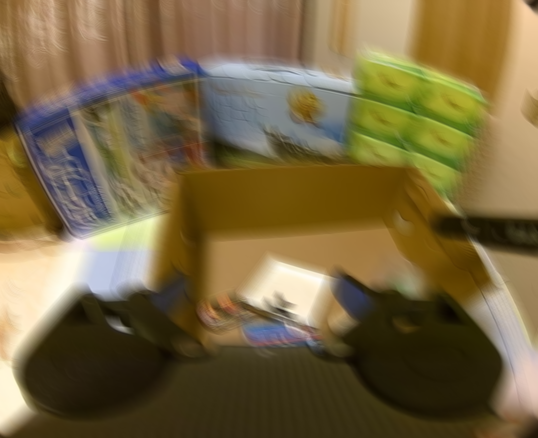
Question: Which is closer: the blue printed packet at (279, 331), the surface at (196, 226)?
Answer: The blue printed packet at (279, 331)

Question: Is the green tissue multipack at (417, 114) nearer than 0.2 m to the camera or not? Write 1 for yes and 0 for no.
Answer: 0

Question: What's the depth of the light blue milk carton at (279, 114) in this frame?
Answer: 0.376 m

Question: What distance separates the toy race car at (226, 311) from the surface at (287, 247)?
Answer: 0.134 m

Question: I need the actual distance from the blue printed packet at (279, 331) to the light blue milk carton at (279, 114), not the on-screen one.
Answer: 0.311 m

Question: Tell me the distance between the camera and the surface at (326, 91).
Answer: 0.323 m

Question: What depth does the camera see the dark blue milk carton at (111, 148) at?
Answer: 0.299 m

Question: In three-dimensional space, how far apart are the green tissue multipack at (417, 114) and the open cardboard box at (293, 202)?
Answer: 0.311 m

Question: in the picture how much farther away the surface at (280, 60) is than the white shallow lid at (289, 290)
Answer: 0.800 m

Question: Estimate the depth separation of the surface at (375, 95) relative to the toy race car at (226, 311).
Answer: 0.129 m

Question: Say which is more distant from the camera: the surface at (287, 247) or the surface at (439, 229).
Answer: The surface at (287, 247)

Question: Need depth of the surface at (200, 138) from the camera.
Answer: 0.362 m

